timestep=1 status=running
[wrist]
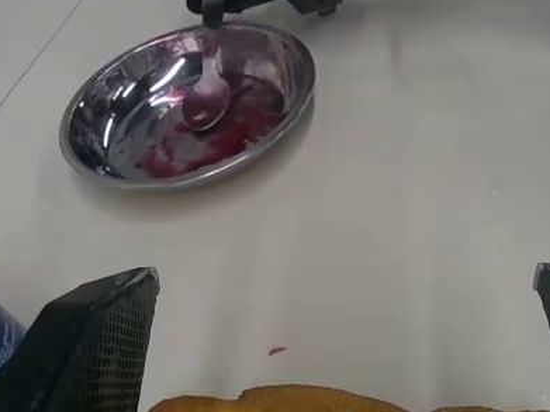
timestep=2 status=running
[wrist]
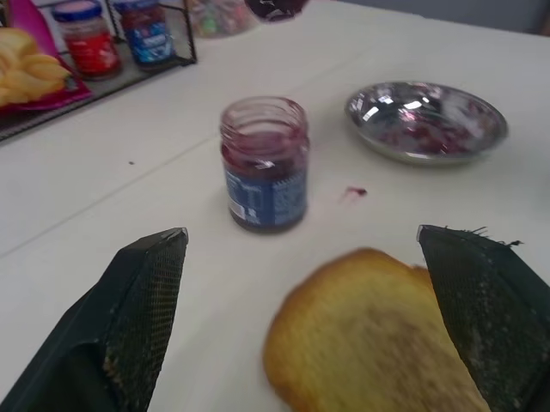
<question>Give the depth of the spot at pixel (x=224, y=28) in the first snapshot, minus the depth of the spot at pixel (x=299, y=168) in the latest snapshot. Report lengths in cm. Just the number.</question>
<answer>12.7</answer>
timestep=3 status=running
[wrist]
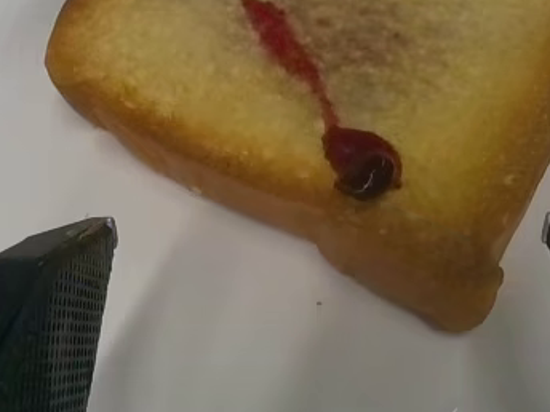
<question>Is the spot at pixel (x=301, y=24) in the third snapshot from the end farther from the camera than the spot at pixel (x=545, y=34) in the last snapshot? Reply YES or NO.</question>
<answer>YES</answer>
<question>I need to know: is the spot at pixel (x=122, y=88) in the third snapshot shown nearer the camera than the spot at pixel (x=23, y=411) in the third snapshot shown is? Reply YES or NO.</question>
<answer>NO</answer>
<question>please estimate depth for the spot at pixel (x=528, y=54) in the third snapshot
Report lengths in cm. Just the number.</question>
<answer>14.5</answer>
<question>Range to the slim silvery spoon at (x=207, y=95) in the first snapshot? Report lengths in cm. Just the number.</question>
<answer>33.3</answer>
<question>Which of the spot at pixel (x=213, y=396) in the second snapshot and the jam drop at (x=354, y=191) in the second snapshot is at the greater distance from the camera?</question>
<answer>jam drop at (x=354, y=191) in the second snapshot</answer>
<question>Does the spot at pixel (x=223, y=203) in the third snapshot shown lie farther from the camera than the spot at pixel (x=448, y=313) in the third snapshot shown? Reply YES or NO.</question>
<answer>YES</answer>
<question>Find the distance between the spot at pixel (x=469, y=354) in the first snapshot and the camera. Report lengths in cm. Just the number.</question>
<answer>19.4</answer>
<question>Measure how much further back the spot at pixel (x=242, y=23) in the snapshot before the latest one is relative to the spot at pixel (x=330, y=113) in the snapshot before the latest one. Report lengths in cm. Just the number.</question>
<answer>19.7</answer>
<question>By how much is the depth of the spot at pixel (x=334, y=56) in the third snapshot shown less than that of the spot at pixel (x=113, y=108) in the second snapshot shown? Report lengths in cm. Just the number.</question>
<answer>23.5</answer>
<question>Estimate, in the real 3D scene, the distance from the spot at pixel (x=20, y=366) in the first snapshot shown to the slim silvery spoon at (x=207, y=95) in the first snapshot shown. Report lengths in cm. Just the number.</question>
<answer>28.1</answer>
